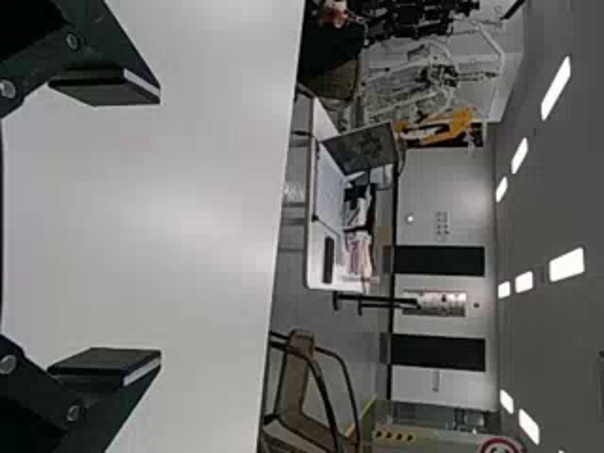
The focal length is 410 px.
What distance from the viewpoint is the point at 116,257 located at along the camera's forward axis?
0.374 metres

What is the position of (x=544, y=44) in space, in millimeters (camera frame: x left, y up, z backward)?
(-3607, 2721, -5698)

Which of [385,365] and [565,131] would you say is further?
[385,365]

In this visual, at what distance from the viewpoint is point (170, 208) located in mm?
443

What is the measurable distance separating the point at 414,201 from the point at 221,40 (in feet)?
27.650

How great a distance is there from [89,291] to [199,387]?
20.0cm

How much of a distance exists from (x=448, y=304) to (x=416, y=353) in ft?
4.214

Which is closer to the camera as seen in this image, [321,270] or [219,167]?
[219,167]

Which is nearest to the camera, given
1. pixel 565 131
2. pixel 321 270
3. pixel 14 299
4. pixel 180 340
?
pixel 14 299

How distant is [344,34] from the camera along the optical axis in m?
1.432

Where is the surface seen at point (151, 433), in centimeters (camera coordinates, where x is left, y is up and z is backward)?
(14.4, -20.0, -41.3)

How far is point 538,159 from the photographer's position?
6042 mm

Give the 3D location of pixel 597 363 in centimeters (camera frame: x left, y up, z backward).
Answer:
(-293.7, -136.9, -376.4)

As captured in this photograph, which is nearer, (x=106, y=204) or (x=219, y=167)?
(x=106, y=204)

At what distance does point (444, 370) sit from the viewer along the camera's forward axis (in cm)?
852.8

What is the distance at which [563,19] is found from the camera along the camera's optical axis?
4.937 m

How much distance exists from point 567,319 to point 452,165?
4416 millimetres

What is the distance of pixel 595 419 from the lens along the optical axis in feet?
12.443

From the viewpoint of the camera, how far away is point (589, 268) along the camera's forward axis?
4019mm

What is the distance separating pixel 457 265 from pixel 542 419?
3.480m

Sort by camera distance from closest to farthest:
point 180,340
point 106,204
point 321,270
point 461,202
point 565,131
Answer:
point 106,204 → point 180,340 → point 321,270 → point 565,131 → point 461,202

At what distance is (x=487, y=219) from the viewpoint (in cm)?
816.6

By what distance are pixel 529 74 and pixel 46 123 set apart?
308.03 inches
